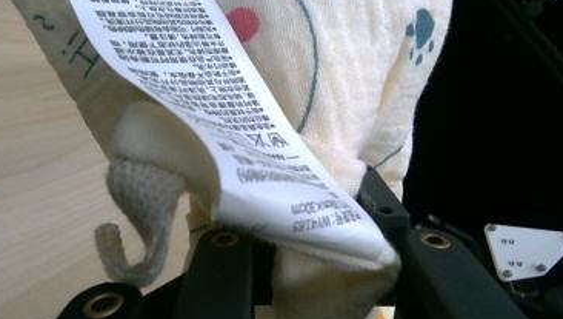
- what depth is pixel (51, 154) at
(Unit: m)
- 0.258 metres
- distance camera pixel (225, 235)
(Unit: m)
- 0.075 metres
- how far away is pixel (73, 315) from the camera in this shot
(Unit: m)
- 0.055 metres
